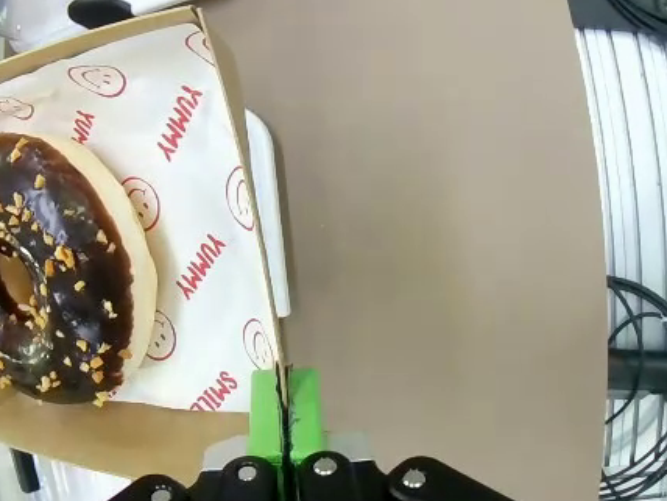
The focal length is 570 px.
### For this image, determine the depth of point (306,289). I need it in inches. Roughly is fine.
Somewhere near 19in.

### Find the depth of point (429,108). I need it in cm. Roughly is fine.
43cm, roughly.

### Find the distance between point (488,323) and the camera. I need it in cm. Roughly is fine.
43cm or so.

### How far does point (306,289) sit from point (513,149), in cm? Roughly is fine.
About 20cm apart.

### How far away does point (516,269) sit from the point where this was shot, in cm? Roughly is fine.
The camera is 42cm from point (516,269).

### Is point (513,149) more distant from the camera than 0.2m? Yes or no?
yes

